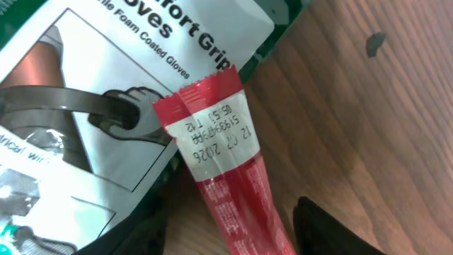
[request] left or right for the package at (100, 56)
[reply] My answer: left.
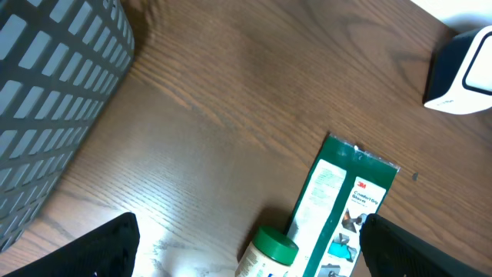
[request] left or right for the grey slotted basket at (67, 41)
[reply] My answer: left.
